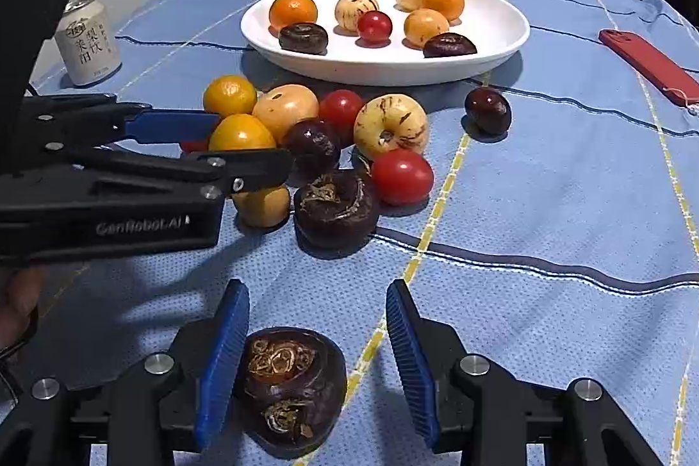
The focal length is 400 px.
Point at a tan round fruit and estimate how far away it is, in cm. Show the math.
Pixel: (393, 122)
Endpoints: (354, 129), (427, 121)
Size in pixels = √((427 − 354)² + (129 − 121)²) = 73 px
Real size ≈ 3.9 cm
Depth = focal length × real size / size in pixels = 400 × 3.9 / 73 = 21.4 cm
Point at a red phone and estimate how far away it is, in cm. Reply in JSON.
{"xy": [635, 49], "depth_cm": 30.4}
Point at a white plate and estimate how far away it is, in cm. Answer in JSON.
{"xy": [489, 20], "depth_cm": 33.0}
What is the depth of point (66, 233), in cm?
9.3
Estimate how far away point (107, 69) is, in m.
0.368
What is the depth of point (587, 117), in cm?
23.8
